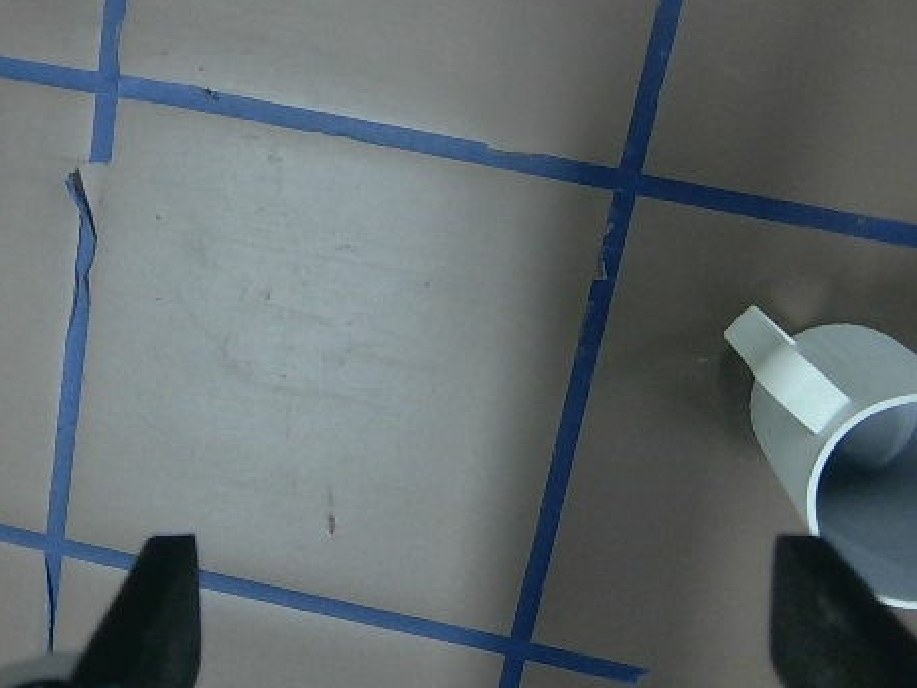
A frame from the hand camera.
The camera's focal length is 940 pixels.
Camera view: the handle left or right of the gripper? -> Should be right.
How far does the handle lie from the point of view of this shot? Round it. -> I'd say 0.35 m.
